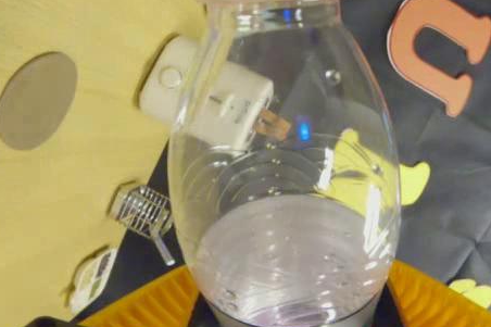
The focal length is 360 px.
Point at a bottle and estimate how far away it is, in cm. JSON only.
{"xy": [280, 146], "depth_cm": 7.9}
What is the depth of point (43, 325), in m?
0.065
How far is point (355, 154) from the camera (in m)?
0.082
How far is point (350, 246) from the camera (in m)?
0.086
